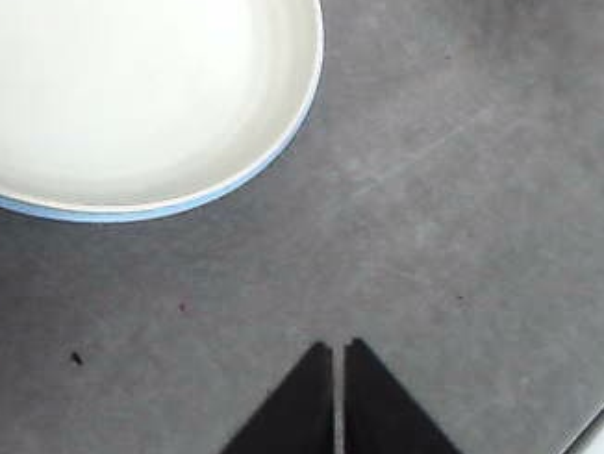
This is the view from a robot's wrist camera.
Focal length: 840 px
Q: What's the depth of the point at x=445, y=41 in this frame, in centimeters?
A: Roughly 43.7 cm
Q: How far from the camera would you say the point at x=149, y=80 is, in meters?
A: Roughly 0.357 m
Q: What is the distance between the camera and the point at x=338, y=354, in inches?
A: Roughly 14.1 in
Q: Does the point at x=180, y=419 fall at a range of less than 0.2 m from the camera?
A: Nope
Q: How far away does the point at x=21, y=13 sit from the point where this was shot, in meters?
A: Roughly 0.347 m
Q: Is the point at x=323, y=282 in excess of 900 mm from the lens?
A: Nope
